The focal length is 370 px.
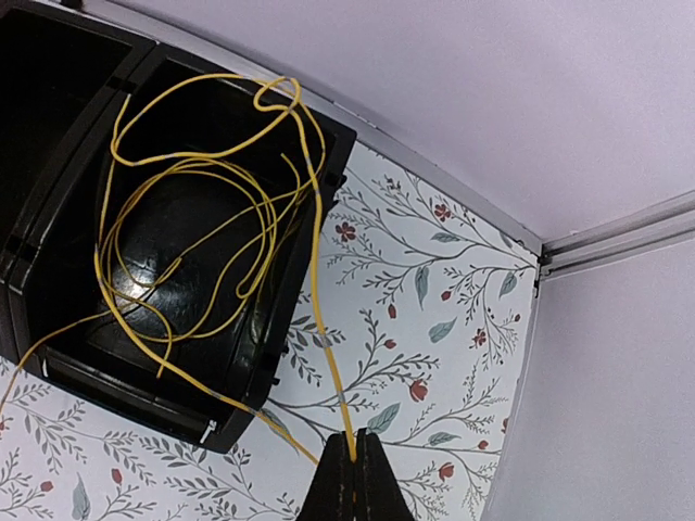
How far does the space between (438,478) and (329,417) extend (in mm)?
107

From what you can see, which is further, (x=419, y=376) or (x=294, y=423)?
(x=419, y=376)

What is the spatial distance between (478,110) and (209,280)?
0.757 feet

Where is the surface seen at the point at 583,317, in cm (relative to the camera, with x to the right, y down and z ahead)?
(23.6, 6.0, 31.8)

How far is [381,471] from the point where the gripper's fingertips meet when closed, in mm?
24

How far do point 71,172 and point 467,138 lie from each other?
11.21 inches

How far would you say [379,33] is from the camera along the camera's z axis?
22.7 centimetres

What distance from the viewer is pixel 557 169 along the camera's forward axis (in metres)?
0.282

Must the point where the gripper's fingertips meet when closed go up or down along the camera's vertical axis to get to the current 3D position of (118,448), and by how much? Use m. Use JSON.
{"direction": "down", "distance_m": 0.060}

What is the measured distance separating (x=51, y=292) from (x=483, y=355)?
0.995 ft

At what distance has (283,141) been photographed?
0.645 feet

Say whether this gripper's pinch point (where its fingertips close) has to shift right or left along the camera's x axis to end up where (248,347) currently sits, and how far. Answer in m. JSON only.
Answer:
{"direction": "left", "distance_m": 0.059}

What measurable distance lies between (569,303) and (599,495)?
199mm

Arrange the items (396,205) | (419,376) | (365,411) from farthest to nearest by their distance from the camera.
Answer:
1. (396,205)
2. (419,376)
3. (365,411)

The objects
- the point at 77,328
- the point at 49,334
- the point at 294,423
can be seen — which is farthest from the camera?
the point at 294,423

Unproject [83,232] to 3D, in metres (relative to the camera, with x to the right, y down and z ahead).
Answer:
(-0.133, -0.013, 0.152)

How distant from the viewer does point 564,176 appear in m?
0.286

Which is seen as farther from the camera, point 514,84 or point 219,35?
point 219,35

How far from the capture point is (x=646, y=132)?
0.205 m

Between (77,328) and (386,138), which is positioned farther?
(386,138)

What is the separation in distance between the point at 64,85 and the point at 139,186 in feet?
0.334

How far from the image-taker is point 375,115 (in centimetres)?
30.5

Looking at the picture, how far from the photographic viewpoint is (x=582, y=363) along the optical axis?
0.967 feet

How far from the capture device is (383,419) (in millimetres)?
240

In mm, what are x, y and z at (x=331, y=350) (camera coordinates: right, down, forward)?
(-11, 60, 235)

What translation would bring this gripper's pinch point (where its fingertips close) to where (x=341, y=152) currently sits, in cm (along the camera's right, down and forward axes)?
(-0.5, -10.5, 8.8)

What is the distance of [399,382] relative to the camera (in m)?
0.252
